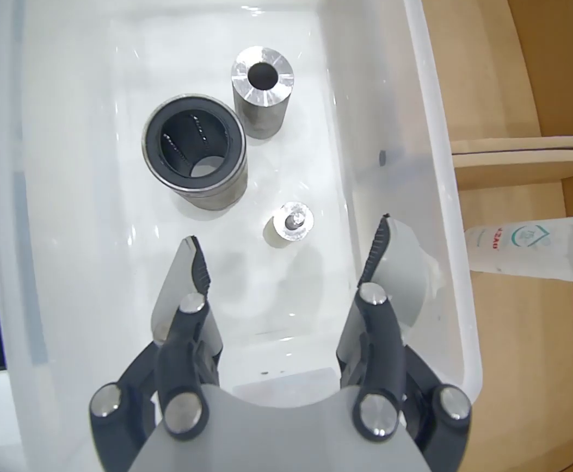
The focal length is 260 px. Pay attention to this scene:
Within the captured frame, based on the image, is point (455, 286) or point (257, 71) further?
point (257, 71)

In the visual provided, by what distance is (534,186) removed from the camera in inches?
9.05

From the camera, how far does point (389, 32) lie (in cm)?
13.3

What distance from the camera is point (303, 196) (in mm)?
208

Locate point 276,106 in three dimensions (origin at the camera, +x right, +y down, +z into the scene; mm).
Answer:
(-7, -80, 158)

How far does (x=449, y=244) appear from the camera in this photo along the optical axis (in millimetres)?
116

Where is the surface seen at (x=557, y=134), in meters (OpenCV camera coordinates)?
(0.257, -0.097, 0.219)

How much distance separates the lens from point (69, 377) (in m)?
0.18

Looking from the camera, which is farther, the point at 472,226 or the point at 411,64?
the point at 472,226

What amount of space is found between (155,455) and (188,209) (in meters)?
0.17

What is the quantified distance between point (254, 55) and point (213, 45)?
74mm

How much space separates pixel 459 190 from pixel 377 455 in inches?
8.89

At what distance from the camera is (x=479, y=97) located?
22.5cm

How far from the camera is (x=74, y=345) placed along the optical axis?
181 millimetres

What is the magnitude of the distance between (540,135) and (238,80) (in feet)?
0.96

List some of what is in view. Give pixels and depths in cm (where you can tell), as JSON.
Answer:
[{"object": "black-lined bearing", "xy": [195, 151], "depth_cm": 18.0}, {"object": "small metal stud", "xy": [291, 223], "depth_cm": 16.0}, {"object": "clear bin", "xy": [416, 93]}, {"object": "white bottle", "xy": [541, 251], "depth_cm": 14.7}, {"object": "steel bushing", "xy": [262, 91], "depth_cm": 15.5}]

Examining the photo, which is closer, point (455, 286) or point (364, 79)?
point (455, 286)

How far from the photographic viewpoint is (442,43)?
0.727ft
